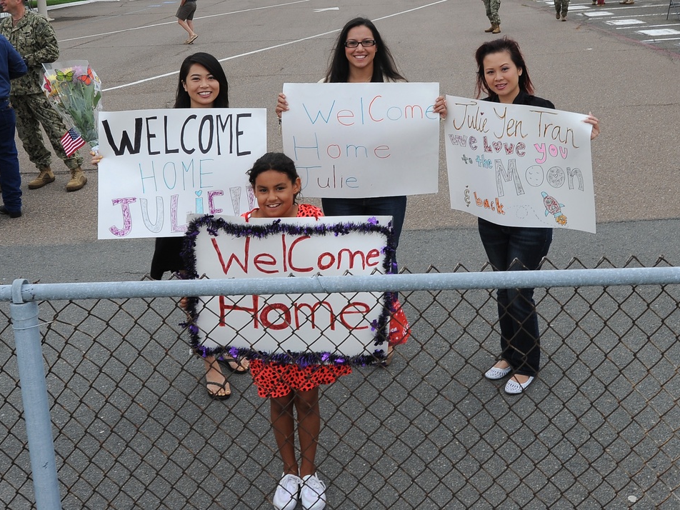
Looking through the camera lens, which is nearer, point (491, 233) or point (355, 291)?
point (355, 291)

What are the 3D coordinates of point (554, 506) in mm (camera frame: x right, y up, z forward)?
(898, -1051, 3144)

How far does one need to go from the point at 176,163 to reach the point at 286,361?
62.8 inches

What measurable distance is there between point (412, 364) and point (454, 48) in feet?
41.3

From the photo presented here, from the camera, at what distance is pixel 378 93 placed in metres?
4.09

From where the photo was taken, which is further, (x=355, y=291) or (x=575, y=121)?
(x=575, y=121)

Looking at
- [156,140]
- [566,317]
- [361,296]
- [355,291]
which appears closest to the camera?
[355,291]

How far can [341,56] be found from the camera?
13.6ft

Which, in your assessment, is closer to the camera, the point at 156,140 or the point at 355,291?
the point at 355,291

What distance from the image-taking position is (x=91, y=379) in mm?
4266

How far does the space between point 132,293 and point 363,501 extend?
1583mm

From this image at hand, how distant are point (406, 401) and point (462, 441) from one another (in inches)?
16.7

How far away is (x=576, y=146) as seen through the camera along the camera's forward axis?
3544 millimetres

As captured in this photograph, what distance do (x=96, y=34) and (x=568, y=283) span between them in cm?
2121

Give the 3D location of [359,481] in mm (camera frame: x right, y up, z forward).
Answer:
(76, -872, 2898)

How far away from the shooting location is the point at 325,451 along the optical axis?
3588 millimetres

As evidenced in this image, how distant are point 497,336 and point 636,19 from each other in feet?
54.1

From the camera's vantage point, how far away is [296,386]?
119 inches

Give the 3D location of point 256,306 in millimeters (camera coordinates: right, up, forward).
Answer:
(-298, -183, 2694)

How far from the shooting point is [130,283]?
7.29 feet

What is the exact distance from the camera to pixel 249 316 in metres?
2.72

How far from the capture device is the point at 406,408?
389cm

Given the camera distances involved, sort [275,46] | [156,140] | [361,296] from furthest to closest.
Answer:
1. [275,46]
2. [156,140]
3. [361,296]
